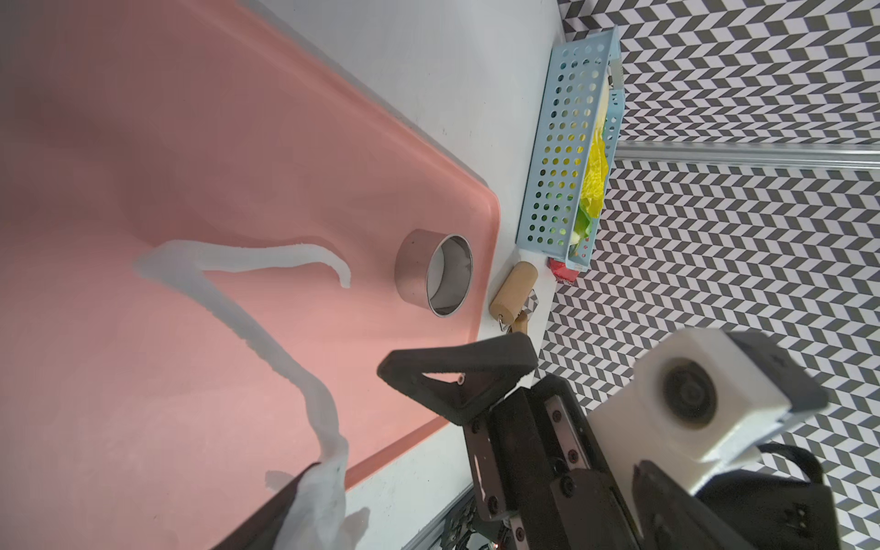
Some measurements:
How far am I from the wooden roller located at (513, 288), measured at the fingertips? Use meters. Return JSON.
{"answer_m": 0.392}
